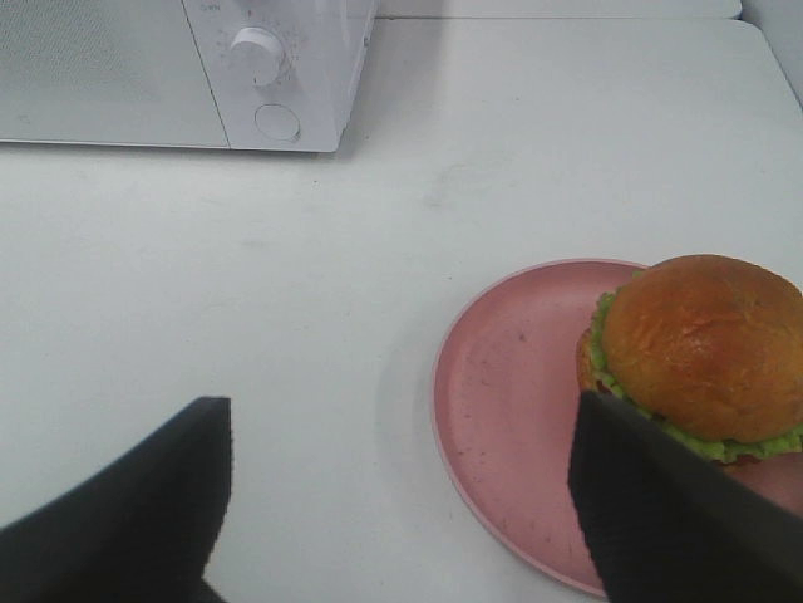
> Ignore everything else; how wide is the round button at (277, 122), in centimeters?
3.5 cm
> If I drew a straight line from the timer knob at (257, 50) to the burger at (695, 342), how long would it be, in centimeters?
33.6 cm
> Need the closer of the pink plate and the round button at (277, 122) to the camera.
the pink plate
